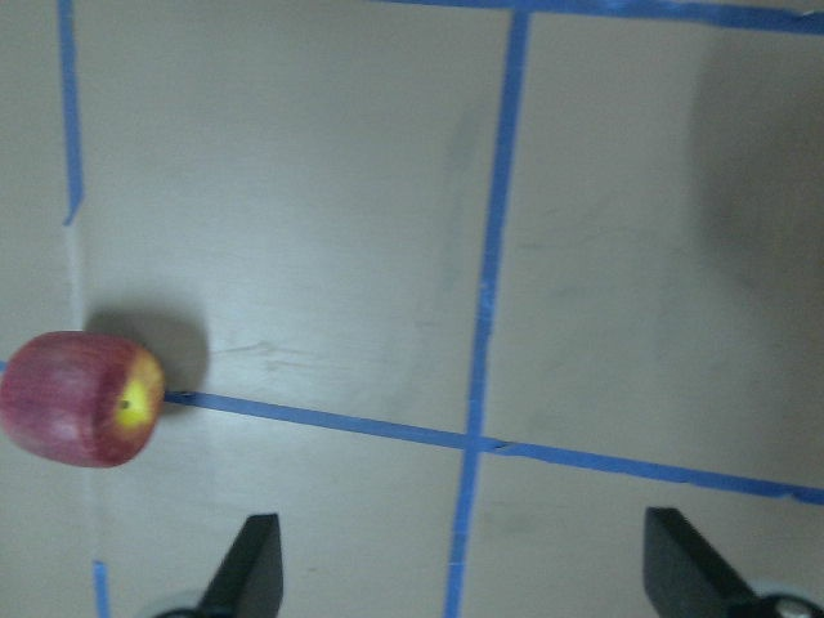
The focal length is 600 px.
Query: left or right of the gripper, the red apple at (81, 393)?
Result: left
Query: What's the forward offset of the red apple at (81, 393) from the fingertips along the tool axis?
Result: 15.9 centimetres
